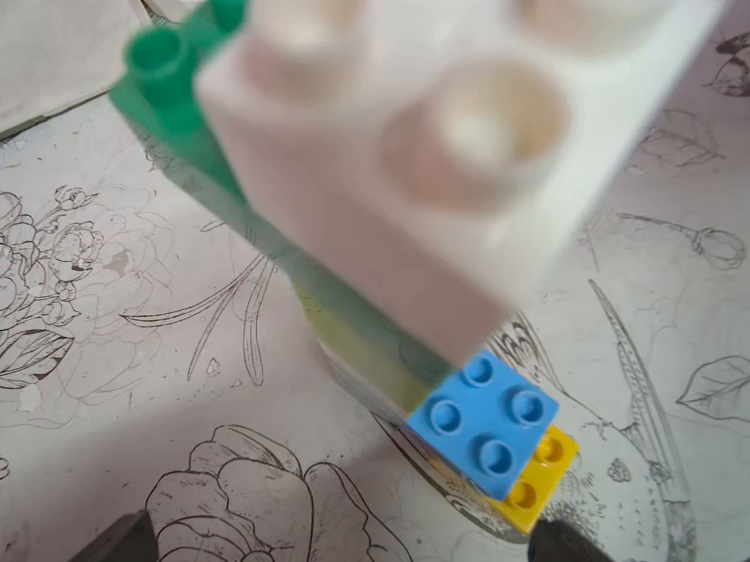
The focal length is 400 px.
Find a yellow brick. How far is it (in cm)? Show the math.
Location: (551, 460)
Edge pixels: (507, 518), (572, 439)
Apparent size = sqrt((572 - 507)^2 + (518 - 439)^2) = 102 px
True size ≈ 3.1 cm
Distance from the camera = focal length * true size / apparent size = 400 * 3.1 / 102 = 12.2 cm
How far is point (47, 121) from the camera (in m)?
0.23
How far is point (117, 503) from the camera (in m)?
0.17
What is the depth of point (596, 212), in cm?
19.4
